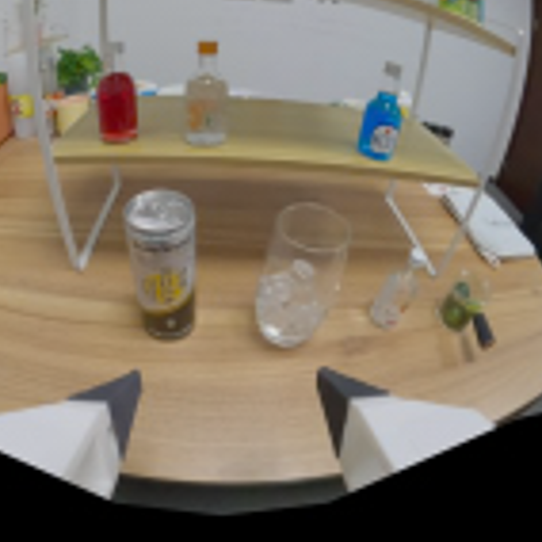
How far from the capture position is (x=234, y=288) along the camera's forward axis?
1.267 ft

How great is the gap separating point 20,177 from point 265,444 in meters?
0.604

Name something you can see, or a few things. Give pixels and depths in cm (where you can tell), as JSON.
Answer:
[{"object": "orange cap", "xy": [208, 47], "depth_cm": 23.2}, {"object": "blue bottle", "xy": [383, 124], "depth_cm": 28.8}, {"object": "light wooden tabletop", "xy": [5, 322], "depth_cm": 28.5}, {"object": "smaller clear glass", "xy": [391, 295]}, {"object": "yellow-and-dark label", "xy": [162, 265], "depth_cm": 24.3}]

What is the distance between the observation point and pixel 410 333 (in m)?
0.370

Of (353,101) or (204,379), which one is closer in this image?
(204,379)

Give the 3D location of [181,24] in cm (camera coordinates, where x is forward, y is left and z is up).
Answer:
(150.7, 48.5, 142.8)

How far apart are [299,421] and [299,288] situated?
0.413 feet

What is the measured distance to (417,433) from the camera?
0.077 m

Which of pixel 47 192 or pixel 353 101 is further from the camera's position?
pixel 353 101

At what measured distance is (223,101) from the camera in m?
0.265

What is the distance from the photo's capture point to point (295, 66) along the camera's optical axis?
5.874 ft

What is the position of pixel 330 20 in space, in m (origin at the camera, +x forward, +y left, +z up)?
(1.585, -0.425, 1.477)

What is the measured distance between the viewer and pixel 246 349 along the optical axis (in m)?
0.331

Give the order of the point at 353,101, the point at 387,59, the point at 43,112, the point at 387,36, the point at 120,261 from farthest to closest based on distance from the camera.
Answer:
1. the point at 387,59
2. the point at 387,36
3. the point at 353,101
4. the point at 120,261
5. the point at 43,112

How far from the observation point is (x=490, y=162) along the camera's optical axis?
0.307 m

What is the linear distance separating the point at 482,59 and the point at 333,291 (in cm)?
271.7

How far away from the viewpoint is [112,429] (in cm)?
9.5

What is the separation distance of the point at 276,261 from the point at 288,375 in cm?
12.3
